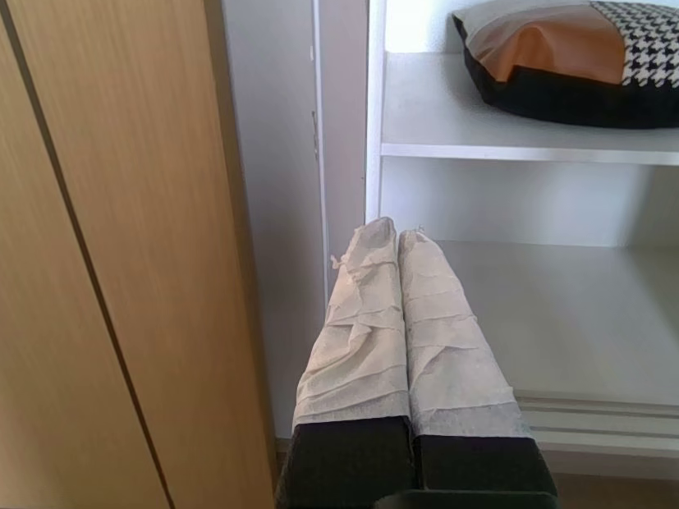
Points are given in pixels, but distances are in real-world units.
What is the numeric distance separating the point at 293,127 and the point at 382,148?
177 mm

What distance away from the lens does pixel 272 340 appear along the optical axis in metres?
0.76

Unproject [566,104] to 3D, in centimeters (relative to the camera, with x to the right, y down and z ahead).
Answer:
(30.1, -20.0, 71.0)

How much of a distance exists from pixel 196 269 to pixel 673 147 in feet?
2.06

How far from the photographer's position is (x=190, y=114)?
0.42 meters

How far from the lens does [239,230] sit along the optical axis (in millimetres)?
496

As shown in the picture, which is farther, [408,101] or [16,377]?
[408,101]

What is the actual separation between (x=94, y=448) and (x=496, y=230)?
3.194ft

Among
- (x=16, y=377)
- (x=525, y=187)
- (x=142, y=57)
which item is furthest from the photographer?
(x=525, y=187)

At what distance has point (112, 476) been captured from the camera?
2.326 ft

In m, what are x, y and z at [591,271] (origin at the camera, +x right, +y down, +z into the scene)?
(0.573, 0.039, 1.207)

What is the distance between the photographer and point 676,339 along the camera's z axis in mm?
1031

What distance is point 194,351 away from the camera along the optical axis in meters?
0.56

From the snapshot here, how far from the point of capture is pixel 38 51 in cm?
39.6

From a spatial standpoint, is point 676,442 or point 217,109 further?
point 676,442

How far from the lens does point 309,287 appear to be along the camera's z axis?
70.7 cm

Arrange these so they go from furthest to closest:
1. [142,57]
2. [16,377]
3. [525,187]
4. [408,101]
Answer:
[525,187]
[408,101]
[16,377]
[142,57]

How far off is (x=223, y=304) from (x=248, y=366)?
0.09 metres

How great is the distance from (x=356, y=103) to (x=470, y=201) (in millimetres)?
741

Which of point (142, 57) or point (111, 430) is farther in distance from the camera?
point (111, 430)

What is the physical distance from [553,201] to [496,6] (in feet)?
1.57

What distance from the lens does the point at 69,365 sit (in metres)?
0.57

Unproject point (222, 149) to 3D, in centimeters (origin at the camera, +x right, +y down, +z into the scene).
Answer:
(-9.6, -8.6, 43.6)
